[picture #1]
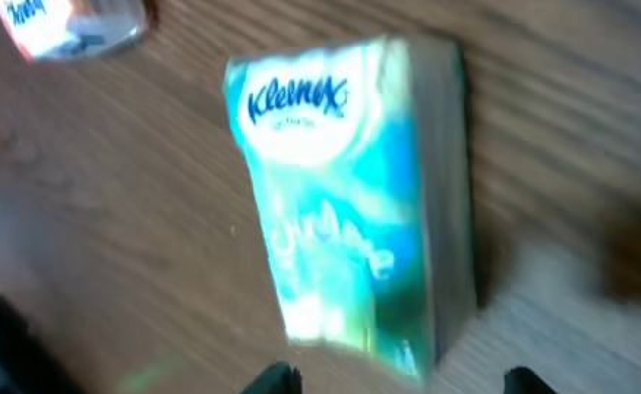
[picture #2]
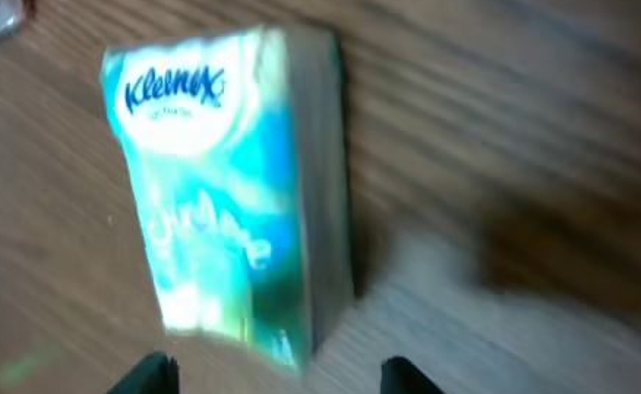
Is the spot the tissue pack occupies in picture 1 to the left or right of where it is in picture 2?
Right
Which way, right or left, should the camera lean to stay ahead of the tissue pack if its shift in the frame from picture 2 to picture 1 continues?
Right
